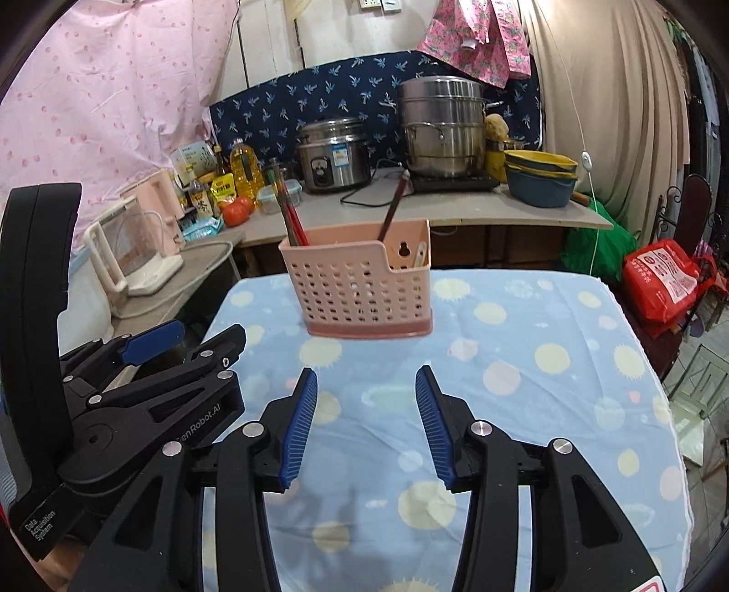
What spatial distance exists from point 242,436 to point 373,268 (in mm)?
279

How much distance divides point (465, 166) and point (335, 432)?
0.819 meters

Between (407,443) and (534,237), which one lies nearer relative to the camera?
(407,443)

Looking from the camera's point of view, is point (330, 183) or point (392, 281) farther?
point (330, 183)

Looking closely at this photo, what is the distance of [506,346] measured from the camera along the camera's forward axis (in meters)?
0.344

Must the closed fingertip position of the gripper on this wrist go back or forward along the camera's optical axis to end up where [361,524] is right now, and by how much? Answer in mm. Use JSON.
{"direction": "forward", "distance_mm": 74}

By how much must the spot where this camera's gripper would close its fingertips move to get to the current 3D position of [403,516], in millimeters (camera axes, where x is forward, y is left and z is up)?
(75, -32, -156)

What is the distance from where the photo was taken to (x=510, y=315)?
1.280 feet

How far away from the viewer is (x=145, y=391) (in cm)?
7.6

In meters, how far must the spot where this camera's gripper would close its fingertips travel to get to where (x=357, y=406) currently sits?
0.201

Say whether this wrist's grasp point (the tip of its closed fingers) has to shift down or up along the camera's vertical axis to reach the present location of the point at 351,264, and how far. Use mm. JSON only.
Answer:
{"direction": "up", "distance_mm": 86}

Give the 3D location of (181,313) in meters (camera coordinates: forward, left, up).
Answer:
(0.622, 0.481, -0.019)

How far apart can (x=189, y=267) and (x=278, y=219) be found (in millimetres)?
331

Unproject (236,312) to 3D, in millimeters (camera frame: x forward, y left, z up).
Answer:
(505, 250, -11)

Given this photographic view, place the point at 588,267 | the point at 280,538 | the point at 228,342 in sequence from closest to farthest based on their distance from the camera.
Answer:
the point at 228,342
the point at 280,538
the point at 588,267

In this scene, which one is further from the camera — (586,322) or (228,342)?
(586,322)

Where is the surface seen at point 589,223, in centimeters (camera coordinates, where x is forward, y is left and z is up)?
(58.5, -62.7, 23.2)

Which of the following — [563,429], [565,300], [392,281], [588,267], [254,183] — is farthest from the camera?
[254,183]

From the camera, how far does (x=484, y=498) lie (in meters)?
0.050

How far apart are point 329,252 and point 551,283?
39.3cm

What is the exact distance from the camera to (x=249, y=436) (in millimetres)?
70

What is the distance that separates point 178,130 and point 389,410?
1.283m

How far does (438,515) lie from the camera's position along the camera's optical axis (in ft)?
0.654

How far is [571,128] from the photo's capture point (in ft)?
2.435

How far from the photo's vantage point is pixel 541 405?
26.4 cm

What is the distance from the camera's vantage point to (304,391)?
101 mm

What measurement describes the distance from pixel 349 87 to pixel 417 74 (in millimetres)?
280
